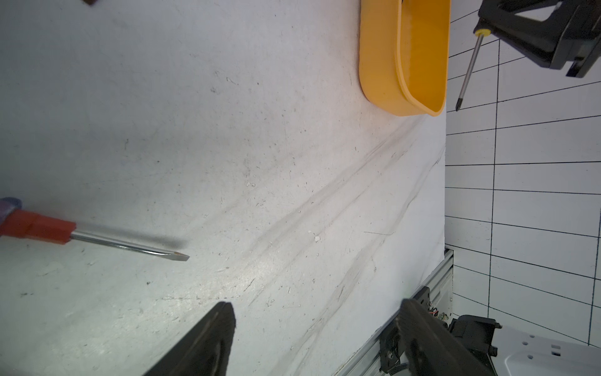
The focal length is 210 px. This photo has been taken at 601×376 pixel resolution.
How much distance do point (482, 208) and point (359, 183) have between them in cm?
44.8

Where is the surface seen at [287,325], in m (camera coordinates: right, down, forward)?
(-0.023, 0.141, 0.232)

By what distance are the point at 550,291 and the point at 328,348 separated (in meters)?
0.548

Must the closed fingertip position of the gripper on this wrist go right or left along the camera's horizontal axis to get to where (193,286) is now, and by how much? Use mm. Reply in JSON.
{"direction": "left", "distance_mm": 91}

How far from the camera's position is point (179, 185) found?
15.7 centimetres

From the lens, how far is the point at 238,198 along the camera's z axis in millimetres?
187

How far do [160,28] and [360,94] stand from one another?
23.2cm

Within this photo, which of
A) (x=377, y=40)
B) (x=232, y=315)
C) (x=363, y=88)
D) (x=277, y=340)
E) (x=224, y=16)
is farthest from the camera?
(x=363, y=88)

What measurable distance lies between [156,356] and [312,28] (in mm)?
311

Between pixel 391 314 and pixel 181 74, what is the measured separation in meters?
0.457

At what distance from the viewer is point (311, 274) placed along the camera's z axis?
251 mm

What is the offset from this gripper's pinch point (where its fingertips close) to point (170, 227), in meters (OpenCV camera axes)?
(-0.102, -0.023, 0.059)

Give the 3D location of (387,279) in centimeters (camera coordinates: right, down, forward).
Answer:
(14.2, 15.3, 37.9)

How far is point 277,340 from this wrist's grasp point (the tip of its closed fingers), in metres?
0.166

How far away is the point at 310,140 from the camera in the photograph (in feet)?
0.786

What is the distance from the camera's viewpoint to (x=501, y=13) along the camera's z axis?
0.597 ft

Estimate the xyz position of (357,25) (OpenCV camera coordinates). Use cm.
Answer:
(6.4, -20.3, 28.2)

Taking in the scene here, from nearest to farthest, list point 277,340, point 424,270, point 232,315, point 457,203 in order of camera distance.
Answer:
1. point 232,315
2. point 277,340
3. point 424,270
4. point 457,203

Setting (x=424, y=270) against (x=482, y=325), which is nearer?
(x=482, y=325)

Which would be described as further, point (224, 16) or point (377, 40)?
point (377, 40)

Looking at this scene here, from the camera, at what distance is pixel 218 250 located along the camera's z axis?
0.178 meters

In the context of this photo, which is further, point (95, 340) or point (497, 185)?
point (497, 185)

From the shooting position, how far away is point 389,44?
0.244 metres

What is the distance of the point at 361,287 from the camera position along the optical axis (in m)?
0.324

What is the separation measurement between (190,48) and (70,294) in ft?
0.547

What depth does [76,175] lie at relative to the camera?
0.122 meters

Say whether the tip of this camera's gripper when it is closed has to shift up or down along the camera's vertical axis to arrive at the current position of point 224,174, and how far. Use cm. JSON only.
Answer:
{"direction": "up", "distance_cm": 6.1}
